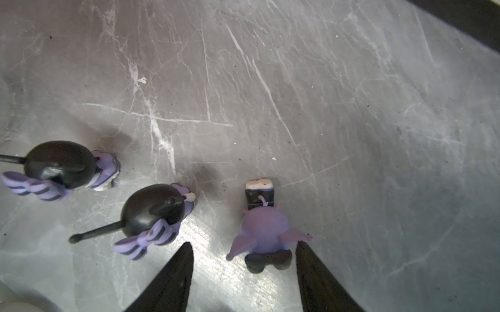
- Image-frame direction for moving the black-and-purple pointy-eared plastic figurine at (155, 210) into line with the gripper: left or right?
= right
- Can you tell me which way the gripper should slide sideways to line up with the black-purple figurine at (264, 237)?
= right
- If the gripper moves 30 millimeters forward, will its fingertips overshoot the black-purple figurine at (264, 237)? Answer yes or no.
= Yes
